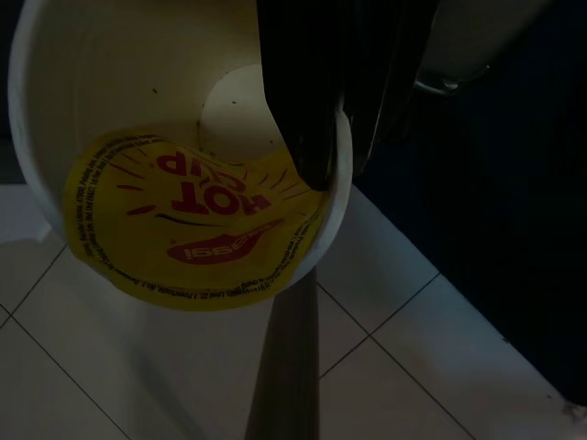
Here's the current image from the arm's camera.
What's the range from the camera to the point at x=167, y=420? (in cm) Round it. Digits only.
84
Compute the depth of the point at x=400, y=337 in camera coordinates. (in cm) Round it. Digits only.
71
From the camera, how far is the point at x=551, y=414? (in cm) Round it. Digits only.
67
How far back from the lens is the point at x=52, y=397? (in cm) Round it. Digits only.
88
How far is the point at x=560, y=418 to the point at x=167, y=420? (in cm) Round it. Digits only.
81
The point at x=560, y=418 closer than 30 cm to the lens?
No
